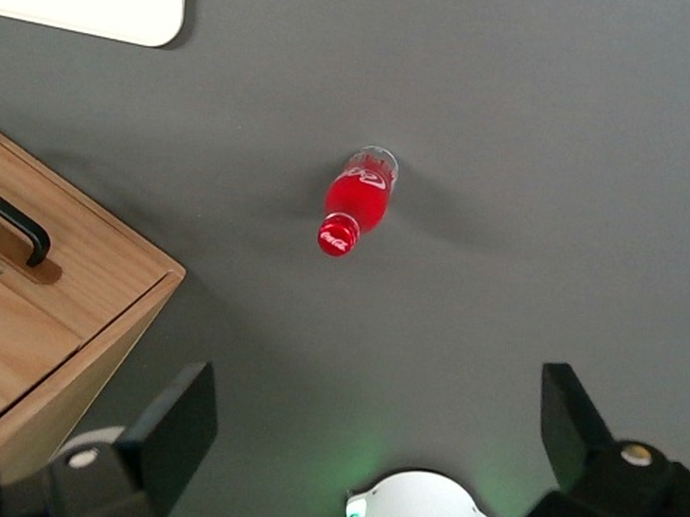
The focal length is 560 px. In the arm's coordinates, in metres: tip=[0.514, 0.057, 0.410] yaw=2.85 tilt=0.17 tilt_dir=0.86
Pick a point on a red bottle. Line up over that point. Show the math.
Red bottle: pixel (354, 198)
Going straight down, the gripper lands at: (427, 119)
Error right in the image ≈ -0.055 m
Error up in the image ≈ -0.042 m
Image right, in the arm's axes = (cos(yaw), sin(yaw)) = (cos(2.85), sin(2.85)) = (-0.958, 0.287)
Image up, in the arm's axes = (-sin(yaw), cos(yaw)) = (-0.287, -0.958)
Move = error right · image right + error up · image up = -0.055 · (-0.958, 0.287) + (-0.042) · (-0.287, -0.958) = (0.065, 0.024) m
Goal = tip + move = (0.514, 0.057) + (0.065, 0.024) = (0.579, 0.081) m
Length of the move = √(0.065² + 0.024²) = 0.069 m
Already lined up (within 0.02 m)? 0.069 ≥ 0.02, so no
